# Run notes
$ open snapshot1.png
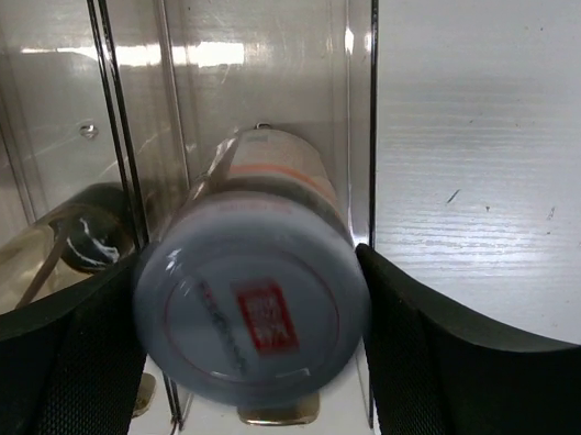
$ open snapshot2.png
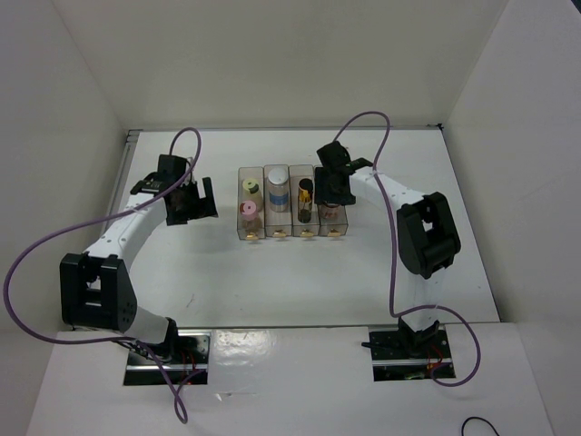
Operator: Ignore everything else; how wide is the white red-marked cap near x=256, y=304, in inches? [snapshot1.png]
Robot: 2.3 in.
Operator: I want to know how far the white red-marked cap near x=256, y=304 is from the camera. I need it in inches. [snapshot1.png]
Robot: 4.2 in.
